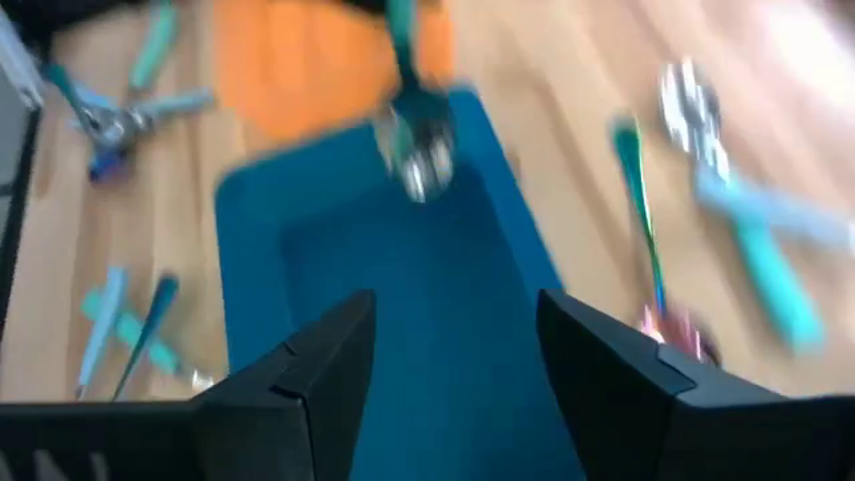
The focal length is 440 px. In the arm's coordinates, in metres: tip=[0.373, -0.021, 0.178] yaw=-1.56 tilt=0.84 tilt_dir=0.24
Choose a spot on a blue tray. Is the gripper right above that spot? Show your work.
Blue tray: at (400, 333)
Going straight down, the gripper lands at: (517, 395)
Gap right in the picture ≈ -0.074 m
Gap up in the picture ≈ 0.041 m
Picture right, in the arm's axes = (cos(yaw), sin(yaw)) = (cos(-1.56), sin(-1.56)) = (0.011, -1.000)
Picture up, in the arm's axes = (-sin(yaw), cos(yaw)) = (1.000, 0.011)
Move = gap right · picture right + gap up · picture up = -0.074 · (0.011, -1.000) + 0.041 · (1.000, 0.011) = (0.040, 0.074) m
Target = tip + move = (0.373, -0.021) + (0.040, 0.074) = (0.413, 0.053) m
Distance to move = √(0.040² + 0.074²) = 0.084 m
Lined up (within 0.02 m)? 0.084 ≥ 0.02, so no
